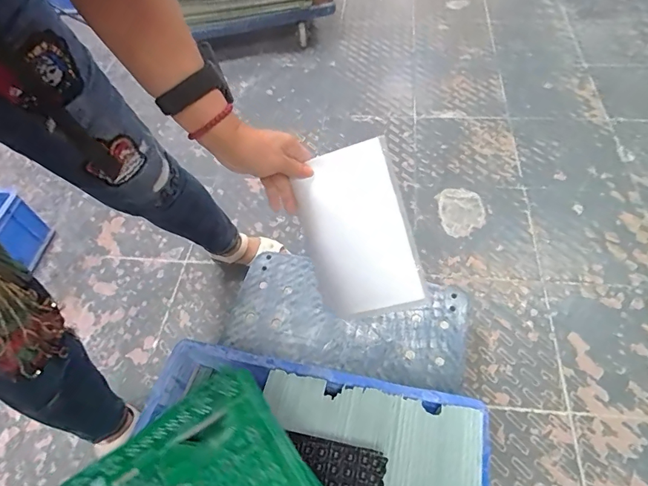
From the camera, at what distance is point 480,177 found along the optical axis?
4.019 feet

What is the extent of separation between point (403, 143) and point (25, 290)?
1.079m

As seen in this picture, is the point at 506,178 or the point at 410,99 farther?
the point at 410,99

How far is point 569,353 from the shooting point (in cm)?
90.3

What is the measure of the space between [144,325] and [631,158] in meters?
1.466

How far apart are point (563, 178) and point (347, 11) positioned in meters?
1.282

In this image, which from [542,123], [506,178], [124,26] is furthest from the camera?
[542,123]

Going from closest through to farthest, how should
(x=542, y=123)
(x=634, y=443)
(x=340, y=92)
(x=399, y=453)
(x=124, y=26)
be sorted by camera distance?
(x=124, y=26), (x=399, y=453), (x=634, y=443), (x=542, y=123), (x=340, y=92)

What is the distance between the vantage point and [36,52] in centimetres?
48.7

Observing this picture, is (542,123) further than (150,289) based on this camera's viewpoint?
Yes

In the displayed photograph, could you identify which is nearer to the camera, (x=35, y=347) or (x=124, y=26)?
(x=124, y=26)

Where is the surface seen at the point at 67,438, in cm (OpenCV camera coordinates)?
(-54.8, 41.9, 89.9)

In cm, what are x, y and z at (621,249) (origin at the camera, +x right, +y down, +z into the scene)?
(77.9, 1.6, 104.4)

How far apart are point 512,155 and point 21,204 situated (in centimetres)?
143.6

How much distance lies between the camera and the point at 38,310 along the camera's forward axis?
55.4 centimetres

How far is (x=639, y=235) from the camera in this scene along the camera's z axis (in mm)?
1063

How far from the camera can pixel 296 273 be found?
90.7 cm

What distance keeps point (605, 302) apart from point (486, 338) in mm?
320

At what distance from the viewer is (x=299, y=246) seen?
1139mm

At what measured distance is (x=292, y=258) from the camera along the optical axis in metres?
0.925

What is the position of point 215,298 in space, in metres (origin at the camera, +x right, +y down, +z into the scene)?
(-0.275, 0.142, 1.052)

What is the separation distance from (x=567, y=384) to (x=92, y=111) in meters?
1.010

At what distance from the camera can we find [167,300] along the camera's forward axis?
107.3cm
